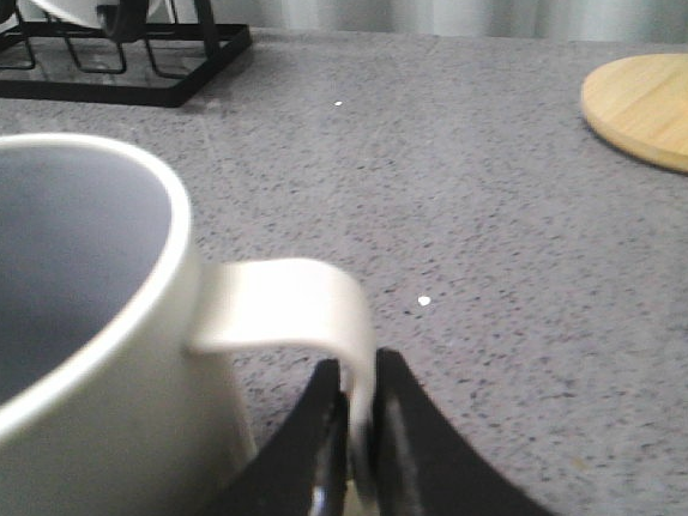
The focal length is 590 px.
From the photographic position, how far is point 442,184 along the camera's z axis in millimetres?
292

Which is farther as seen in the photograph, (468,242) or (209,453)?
(468,242)

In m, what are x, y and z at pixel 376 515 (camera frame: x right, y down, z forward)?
(0.006, 0.049, 0.115)

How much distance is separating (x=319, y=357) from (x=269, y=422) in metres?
0.030

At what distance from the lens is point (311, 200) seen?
11.38 inches

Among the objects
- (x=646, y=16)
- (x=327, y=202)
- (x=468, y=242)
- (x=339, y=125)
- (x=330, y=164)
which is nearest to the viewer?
(x=468, y=242)

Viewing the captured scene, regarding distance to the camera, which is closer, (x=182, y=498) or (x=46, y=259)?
(x=182, y=498)

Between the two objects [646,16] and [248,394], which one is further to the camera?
[646,16]

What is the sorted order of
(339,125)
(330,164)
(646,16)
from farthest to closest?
(646,16)
(339,125)
(330,164)

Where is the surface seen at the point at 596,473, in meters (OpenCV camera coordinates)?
(0.071, 0.060, 0.168)

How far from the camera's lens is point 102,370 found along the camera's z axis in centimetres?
7.6

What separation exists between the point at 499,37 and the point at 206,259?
0.333 meters

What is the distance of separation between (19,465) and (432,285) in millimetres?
178

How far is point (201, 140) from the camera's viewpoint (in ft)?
1.145

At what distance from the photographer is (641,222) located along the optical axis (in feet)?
0.843

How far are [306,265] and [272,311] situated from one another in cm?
1.3

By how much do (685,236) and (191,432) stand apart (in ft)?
0.745

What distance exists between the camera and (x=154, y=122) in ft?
1.224

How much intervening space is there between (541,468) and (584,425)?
0.021 m

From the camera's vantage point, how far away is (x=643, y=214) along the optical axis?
0.261 m

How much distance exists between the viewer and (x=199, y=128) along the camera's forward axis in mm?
362

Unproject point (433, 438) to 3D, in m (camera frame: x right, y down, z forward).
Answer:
(0.012, 0.025, 0.083)

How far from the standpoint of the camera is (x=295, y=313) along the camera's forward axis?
9.3 cm
